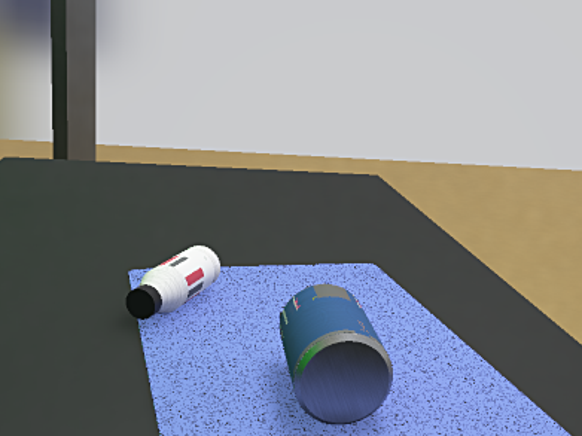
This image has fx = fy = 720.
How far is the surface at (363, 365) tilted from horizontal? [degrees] 90
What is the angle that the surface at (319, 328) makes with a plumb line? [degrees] 61
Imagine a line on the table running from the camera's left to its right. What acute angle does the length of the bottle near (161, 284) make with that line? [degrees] 71
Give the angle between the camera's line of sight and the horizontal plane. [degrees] 15
